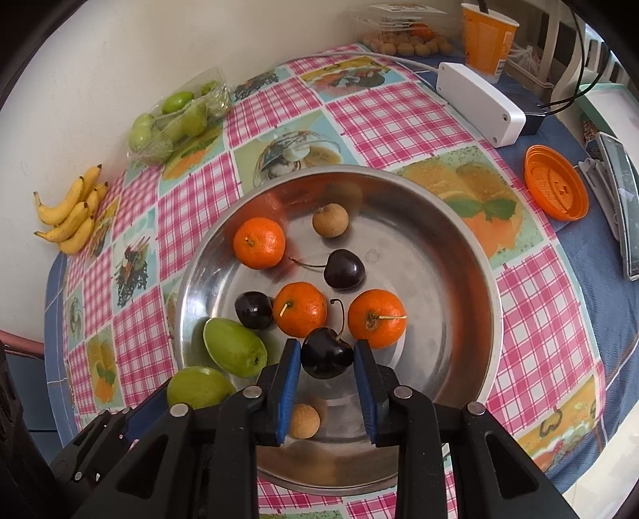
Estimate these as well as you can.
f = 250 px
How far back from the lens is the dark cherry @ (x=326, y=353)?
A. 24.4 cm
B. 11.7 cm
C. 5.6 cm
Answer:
B. 11.7 cm
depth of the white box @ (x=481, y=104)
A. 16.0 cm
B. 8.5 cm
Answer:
A. 16.0 cm
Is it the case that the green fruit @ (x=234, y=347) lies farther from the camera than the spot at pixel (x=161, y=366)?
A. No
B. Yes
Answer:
A. No
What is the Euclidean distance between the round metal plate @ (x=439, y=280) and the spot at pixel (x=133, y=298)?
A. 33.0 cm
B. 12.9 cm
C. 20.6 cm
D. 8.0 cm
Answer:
A. 33.0 cm
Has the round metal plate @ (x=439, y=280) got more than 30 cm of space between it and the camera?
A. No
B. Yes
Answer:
A. No
